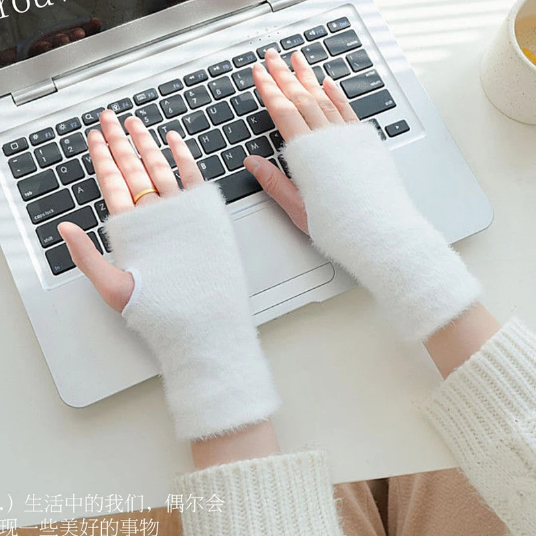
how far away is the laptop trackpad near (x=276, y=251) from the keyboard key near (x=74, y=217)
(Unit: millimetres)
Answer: 143mm
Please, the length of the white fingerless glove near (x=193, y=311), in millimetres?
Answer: 160mm
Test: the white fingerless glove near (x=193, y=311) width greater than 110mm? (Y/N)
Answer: N
